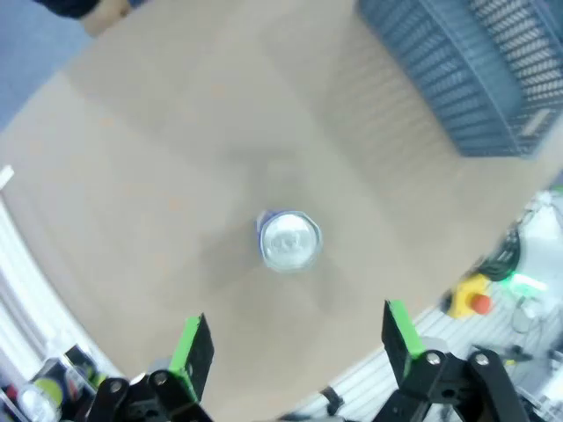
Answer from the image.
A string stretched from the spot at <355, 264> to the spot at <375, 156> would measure 142 mm.
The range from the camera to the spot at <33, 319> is 348 mm.
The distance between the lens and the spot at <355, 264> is 408 mm.
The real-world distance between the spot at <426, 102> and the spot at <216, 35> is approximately 298 mm.
